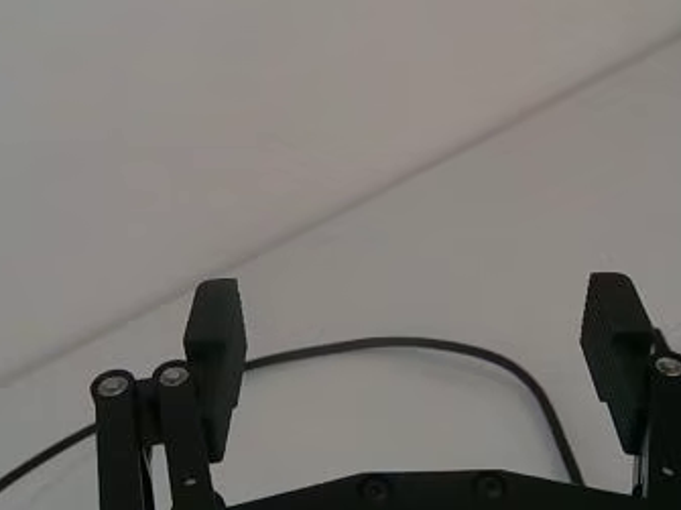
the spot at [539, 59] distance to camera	0.584 metres
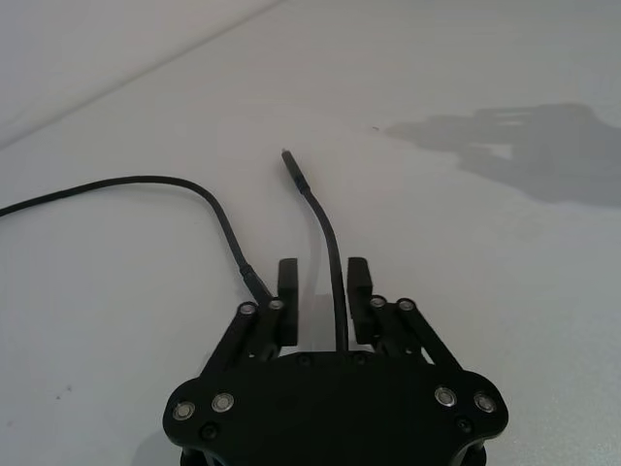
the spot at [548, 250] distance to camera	0.195 metres
